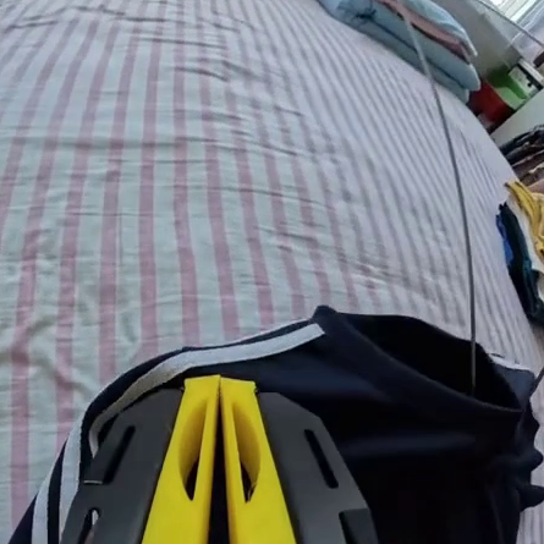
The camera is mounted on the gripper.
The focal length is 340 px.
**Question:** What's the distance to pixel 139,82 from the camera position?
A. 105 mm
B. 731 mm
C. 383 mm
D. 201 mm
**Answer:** C

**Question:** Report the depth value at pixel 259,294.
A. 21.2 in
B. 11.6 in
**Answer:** B

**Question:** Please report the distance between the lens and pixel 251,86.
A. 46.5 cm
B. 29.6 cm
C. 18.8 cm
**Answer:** A

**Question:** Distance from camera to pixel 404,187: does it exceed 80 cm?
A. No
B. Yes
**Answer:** A

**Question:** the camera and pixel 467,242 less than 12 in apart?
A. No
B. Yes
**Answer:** A

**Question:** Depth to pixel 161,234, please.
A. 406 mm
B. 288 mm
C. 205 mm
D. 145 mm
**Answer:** B

